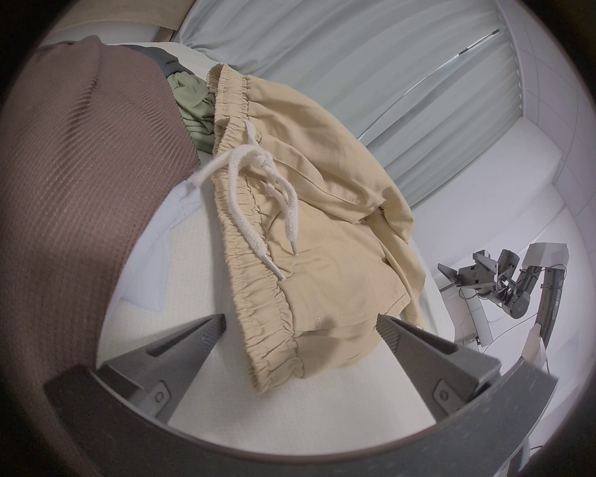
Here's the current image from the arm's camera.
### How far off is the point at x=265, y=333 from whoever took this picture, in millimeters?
75 mm

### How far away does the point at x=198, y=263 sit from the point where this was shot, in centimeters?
8.2 cm

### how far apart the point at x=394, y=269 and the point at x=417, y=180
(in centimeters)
183.5 cm

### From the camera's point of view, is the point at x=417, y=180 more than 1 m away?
yes

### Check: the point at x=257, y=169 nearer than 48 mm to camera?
no

